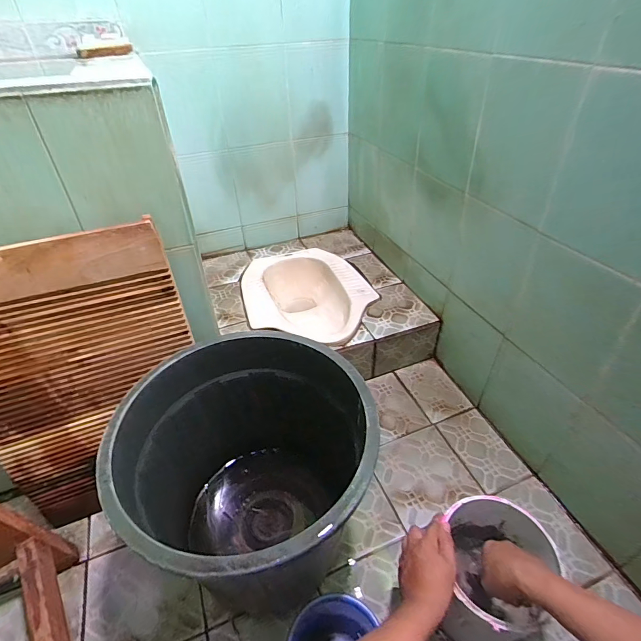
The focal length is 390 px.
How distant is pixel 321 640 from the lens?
26.31 inches

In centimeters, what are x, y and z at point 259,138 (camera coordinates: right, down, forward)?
(-19.4, -57.5, 122.1)

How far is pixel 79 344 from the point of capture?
650 mm

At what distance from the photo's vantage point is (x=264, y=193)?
1.317m

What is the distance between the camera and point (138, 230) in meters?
0.593

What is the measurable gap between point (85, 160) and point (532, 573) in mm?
833

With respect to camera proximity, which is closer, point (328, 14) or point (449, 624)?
point (449, 624)

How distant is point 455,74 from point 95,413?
0.990m

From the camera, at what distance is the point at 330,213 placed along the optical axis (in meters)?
1.445

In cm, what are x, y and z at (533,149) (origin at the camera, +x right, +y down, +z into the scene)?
(39.8, -32.0, 72.1)

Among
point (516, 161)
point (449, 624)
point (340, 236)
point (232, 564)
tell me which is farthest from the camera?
point (340, 236)

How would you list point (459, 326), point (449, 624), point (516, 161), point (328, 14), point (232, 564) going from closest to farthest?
point (232, 564)
point (449, 624)
point (516, 161)
point (459, 326)
point (328, 14)

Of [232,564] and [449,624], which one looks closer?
[232,564]

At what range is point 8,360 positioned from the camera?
617mm

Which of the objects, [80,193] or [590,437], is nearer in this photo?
[80,193]

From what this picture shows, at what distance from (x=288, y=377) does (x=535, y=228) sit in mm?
542

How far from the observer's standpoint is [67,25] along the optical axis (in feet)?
2.959

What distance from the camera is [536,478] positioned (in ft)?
2.874

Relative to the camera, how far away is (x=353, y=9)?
3.655 ft

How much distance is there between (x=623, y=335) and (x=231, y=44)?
1.167 meters

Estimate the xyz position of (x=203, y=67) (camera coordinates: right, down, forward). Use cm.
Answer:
(-32.3, -69.8, 106.7)

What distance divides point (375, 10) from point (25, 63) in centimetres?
88.3

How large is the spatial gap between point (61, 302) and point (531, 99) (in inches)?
34.81
